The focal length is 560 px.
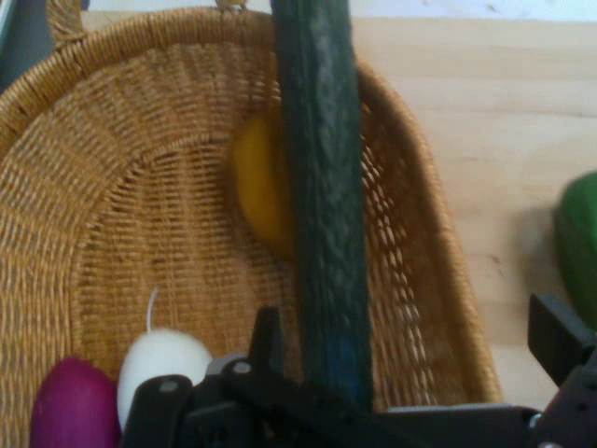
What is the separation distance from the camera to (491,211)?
33.5 cm

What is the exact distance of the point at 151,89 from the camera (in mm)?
337

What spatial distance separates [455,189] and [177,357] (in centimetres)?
18.7

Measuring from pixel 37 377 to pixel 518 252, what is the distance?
272 millimetres

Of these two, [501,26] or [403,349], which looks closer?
[403,349]

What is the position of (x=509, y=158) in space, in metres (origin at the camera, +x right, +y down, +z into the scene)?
(0.128, -0.040, 0.344)

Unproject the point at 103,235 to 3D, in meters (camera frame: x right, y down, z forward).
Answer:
(-0.117, 0.007, 0.339)

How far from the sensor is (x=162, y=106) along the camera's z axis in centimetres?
34.4

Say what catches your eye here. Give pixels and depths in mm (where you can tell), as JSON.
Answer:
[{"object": "long dark cucumber", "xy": [322, 206]}, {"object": "basket", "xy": [438, 253], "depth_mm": 253}]

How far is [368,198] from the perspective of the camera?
310 mm

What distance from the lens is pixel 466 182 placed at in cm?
34.2

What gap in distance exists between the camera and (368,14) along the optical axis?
0.382 m

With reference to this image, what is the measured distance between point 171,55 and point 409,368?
0.215m

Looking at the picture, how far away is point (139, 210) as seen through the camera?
1.122ft

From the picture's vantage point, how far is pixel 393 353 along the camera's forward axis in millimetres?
291

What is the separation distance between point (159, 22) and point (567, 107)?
0.810 feet

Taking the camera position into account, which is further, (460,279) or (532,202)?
(532,202)

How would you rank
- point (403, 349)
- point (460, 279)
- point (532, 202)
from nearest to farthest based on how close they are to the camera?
1. point (460, 279)
2. point (403, 349)
3. point (532, 202)
